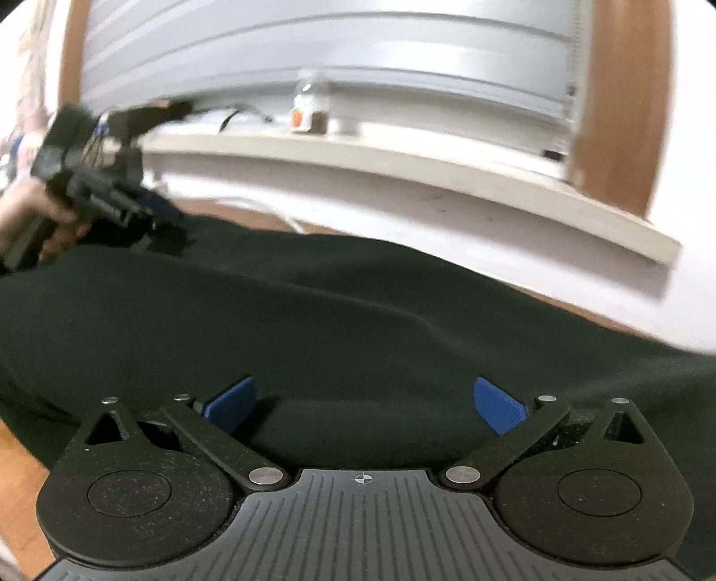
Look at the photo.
How far does the camera sit from the spot at pixel column 337, row 216? Answer in a sentence.
Along the camera's viewing axis, the spot at pixel column 337, row 216 is 0.406 m out.
i need the depth for the spot at pixel column 304, row 209
Answer in a sentence.
The spot at pixel column 304, row 209 lies at roughly 0.424 m from the camera.
Give me the depth of the spot at pixel column 466, row 231. Answer in a sentence.
The spot at pixel column 466, row 231 has a depth from the camera of 0.344 m.
Give me the difference in range between the spot at pixel column 458, row 134 and the spot at pixel column 628, row 214, the first being farther. Answer in a sentence.
The depth gap between the spot at pixel column 628, row 214 and the farther spot at pixel column 458, row 134 is 0.134 m.
How far would I have to move to get from the spot at pixel column 466, row 231 to the spot at pixel column 628, row 214 in a straight line? Answer in a sentence.
From the spot at pixel column 466, row 231 to the spot at pixel column 628, row 214 it is 0.176 m.
Depth to the spot at pixel column 634, row 277, please. Answer in a sentence.
The spot at pixel column 634, row 277 appears at a camera distance of 0.266 m.
